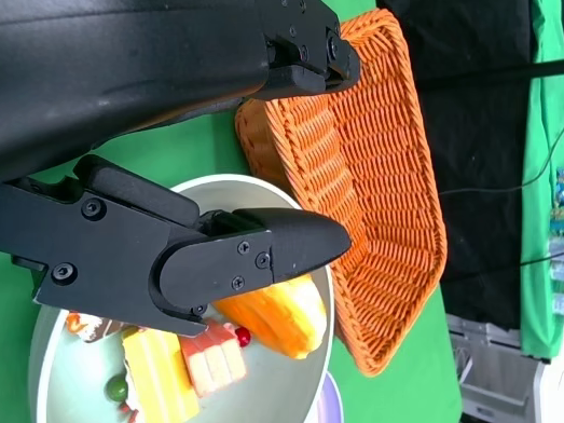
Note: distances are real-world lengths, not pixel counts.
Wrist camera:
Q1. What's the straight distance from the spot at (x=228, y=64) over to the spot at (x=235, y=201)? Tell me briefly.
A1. Somewhere around 192 millimeters.

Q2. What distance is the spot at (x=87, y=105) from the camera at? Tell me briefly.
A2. Looks like 68 millimeters.

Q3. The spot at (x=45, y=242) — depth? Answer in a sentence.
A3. I'd estimate 91 millimeters.

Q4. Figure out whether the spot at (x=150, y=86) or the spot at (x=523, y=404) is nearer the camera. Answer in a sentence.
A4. The closer one is the spot at (x=150, y=86).

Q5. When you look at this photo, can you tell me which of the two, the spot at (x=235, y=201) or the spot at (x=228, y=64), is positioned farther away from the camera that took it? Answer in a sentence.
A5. I think the spot at (x=235, y=201).

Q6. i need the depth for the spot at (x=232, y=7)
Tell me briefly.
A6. About 91 millimeters.

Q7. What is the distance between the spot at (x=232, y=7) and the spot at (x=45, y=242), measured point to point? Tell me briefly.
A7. Just about 65 millimeters.

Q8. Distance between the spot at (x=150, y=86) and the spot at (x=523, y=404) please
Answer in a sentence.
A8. I'd say 1393 millimeters.

